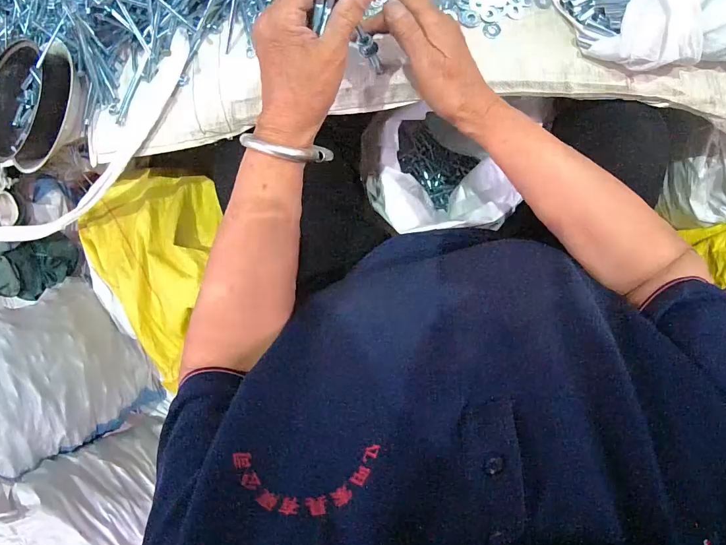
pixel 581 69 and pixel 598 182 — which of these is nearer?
pixel 598 182

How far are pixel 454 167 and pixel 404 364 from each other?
0.640 meters

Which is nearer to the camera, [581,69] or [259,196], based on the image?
[259,196]

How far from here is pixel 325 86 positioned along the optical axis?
259mm

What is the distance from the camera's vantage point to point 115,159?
0.451 meters

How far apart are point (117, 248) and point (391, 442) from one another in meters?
0.549

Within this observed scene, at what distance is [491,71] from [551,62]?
0.065m

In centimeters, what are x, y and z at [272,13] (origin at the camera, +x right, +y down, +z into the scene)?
(-6.3, -17.3, 22.9)

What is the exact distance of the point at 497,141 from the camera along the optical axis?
11.98 inches

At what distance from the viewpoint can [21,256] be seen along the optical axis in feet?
2.036

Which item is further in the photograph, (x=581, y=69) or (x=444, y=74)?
(x=581, y=69)

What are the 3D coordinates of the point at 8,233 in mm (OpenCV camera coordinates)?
(-713, -58, 580)

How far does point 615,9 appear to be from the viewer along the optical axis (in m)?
0.283

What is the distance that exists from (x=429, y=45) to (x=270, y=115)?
0.425ft

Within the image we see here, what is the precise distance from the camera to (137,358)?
68.1cm

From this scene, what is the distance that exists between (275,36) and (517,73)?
24.9 centimetres

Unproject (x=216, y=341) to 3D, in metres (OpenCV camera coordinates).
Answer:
(-0.116, 0.056, 0.305)

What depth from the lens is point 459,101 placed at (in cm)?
28.7

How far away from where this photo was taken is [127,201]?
1.944ft

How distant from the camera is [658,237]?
0.863 ft

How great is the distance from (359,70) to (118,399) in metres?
0.661
